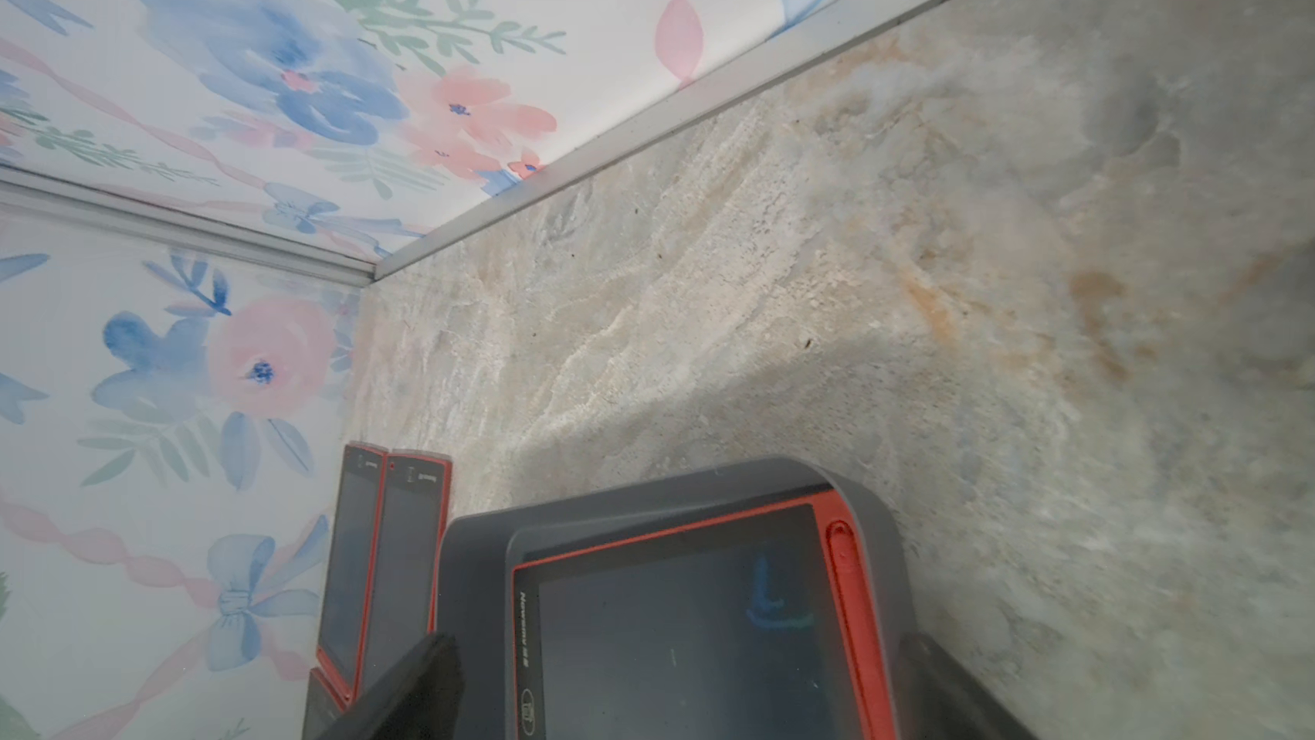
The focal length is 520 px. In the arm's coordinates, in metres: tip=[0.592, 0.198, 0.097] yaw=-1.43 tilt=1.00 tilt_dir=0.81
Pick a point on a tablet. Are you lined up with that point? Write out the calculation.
Tablet: at (701, 688)
Spot straight below the gripper: (903, 599)
Offset right in the image ≈ -0.081 m
Offset up in the image ≈ -0.039 m
Image right, in the arm's axes = (cos(yaw), sin(yaw)) = (cos(-1.43), sin(-1.43)) = (0.140, -0.990)
Image up, in the arm's axes = (-sin(yaw), cos(yaw)) = (0.990, 0.140)
Move = offset right · image right + offset up · image up = -0.081 · (0.140, -0.990) + (-0.039) · (0.990, 0.140) = (-0.050, 0.075) m
Target = tip + move = (0.592, 0.198) + (-0.050, 0.075) = (0.542, 0.273) m
Distance to move = √((-0.050)² + 0.075²) = 0.090 m
Lined up (within 0.02 m)? 0.090 ≥ 0.02, so no
